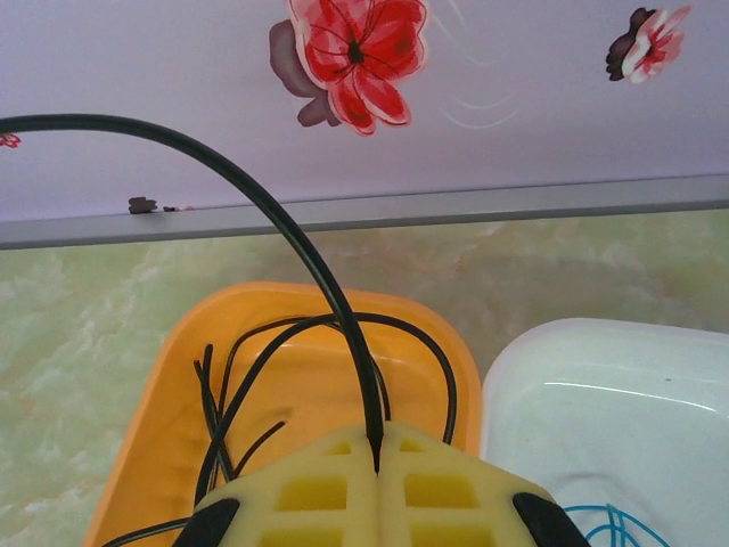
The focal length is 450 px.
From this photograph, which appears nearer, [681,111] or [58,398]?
[681,111]

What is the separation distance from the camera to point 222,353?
0.260 metres

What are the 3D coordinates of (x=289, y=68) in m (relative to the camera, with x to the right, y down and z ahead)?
(-0.045, -0.118, 0.254)

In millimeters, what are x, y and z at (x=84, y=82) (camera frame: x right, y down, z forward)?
(-171, -116, 265)

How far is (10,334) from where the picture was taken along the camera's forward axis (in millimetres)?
327

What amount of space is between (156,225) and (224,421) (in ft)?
0.640

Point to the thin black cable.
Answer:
(349, 329)

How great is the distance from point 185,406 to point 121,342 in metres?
0.104

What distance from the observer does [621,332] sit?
0.202m

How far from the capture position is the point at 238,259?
327 millimetres

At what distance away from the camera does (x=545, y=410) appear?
245mm

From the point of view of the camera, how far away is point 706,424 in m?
0.230

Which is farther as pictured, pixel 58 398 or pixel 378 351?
pixel 58 398

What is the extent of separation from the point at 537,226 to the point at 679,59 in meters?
0.119

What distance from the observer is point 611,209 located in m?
0.310

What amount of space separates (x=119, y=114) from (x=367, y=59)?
0.171m

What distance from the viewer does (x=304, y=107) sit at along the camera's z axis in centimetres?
27.9

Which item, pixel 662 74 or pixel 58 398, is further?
pixel 58 398
